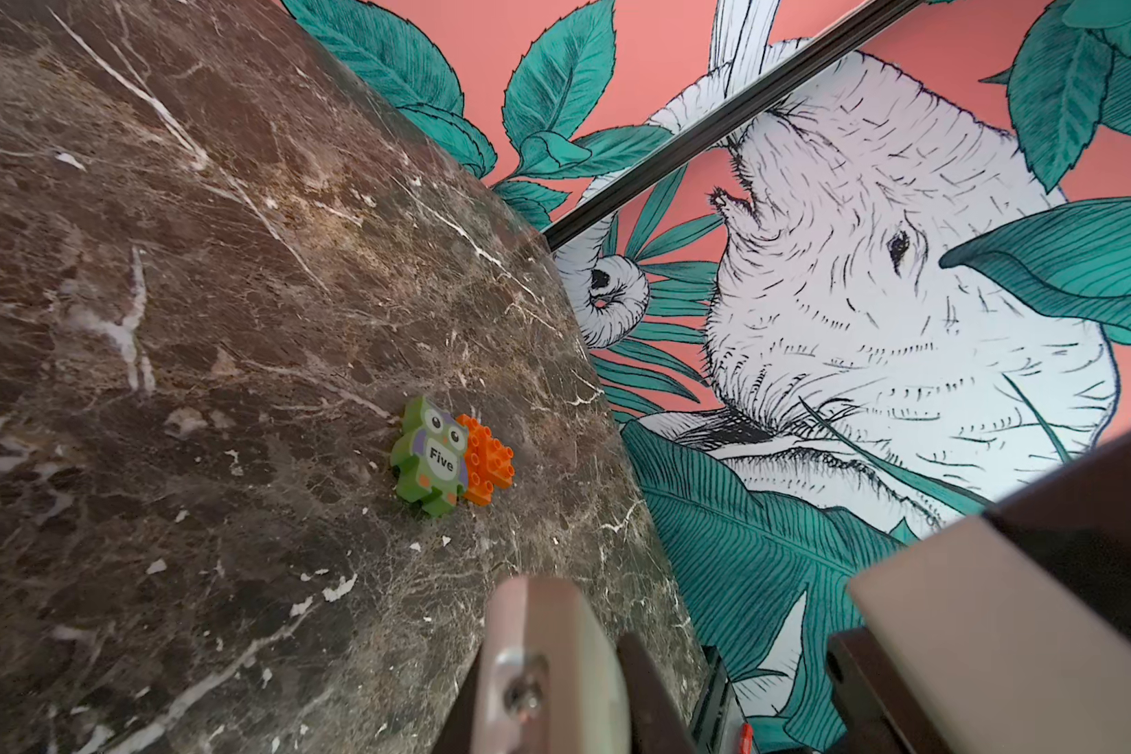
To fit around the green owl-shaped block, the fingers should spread 5.3 centimetres.
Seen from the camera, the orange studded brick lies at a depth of 36.5 centimetres.
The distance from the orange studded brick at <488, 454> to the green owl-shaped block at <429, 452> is 6.5 centimetres.
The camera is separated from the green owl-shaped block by 30.8 centimetres.
